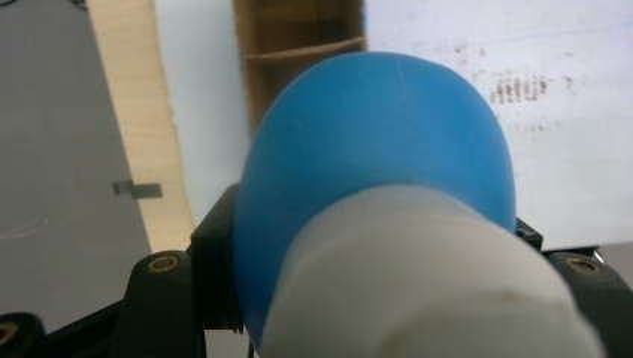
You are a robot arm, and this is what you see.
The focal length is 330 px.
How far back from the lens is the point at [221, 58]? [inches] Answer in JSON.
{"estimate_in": 16.5}
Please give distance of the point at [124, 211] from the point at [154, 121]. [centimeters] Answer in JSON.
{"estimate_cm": 89.9}
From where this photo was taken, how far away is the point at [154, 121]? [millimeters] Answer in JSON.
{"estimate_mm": 448}
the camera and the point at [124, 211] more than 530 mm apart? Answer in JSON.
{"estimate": true}
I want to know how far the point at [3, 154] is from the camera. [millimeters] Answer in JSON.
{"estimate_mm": 1135}
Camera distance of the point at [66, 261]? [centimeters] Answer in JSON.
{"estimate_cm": 123.9}
